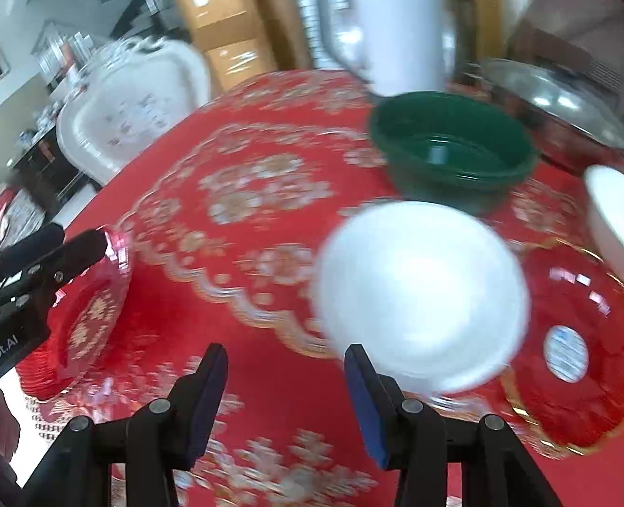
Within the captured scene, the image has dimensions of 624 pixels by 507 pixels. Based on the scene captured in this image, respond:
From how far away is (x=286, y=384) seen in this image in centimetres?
18.2

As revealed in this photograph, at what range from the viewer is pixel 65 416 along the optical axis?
6.82 inches

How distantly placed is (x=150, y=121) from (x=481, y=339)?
3.010ft

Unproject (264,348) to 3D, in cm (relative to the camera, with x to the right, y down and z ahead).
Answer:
(-3.4, 6.9, 20.1)

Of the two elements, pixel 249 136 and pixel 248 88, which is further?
pixel 248 88

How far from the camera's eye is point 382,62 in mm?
350

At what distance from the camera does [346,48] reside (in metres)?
0.34

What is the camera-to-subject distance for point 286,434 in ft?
0.52

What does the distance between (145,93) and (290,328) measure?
2.711ft

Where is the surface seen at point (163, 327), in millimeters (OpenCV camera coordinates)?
(-130, 64, 226)

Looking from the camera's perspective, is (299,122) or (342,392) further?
(299,122)

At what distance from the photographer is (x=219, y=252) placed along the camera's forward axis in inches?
10.60

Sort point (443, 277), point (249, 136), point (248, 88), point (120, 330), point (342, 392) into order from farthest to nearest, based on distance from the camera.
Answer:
point (248, 88) > point (249, 136) > point (120, 330) > point (443, 277) > point (342, 392)

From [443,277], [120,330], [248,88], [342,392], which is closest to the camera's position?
[342,392]

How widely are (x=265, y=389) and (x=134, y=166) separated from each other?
48.5cm

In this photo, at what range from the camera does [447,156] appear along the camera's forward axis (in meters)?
0.30

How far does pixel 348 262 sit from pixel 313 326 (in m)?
0.06

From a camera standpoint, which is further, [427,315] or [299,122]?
[299,122]

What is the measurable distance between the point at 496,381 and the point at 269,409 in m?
0.16

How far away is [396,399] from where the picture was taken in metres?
0.08

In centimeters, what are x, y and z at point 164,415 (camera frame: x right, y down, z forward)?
(-4.0, 4.5, 6.4)

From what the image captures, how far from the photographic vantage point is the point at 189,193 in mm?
347

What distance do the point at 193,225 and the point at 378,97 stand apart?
341 millimetres
